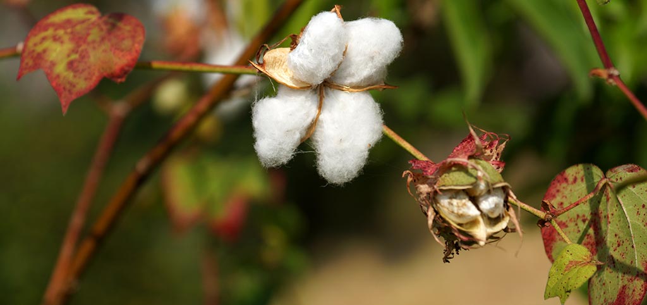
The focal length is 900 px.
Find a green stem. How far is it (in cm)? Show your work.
Position in the image: (195, 66)
Edge pixels: (134, 65), (256, 71)
Size in pixels = sqrt((256 - 134)^2 + (71 - 65)^2) = 122 px
Actual size ≈ 5.5 cm
Depth = focal length * actual size / size in pixels = 900 * 5.5 / 122 = 40.6 cm
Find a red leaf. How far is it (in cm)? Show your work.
Position in the image: (82, 49)
Edge pixels: (20, 62), (143, 36)
Size in pixels = sqrt((143 - 20)^2 + (62 - 36)^2) = 126 px
Actual size ≈ 5.8 cm
Depth = focal length * actual size / size in pixels = 900 * 5.8 / 126 = 41.4 cm
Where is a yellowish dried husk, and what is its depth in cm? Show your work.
Position in the image: (280, 68)
Edge pixels: (264, 54), (306, 88)
Size in pixels = sqrt((306 - 264)^2 + (88 - 54)^2) = 54 px
Actual size ≈ 2.3 cm
Depth = focal length * actual size / size in pixels = 900 * 2.3 / 54 = 38.3 cm
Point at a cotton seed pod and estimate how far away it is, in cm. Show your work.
Position in the image: (472, 202)
Edge pixels: (465, 164), (479, 245)
Size in pixels = sqrt((479 - 465)^2 + (245 - 164)^2) = 82 px
Actual size ≈ 3.3 cm
Depth = focal length * actual size / size in pixels = 900 * 3.3 / 82 = 36.2 cm
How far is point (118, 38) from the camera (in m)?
0.416
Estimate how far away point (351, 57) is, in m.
0.392
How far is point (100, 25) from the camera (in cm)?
42.9
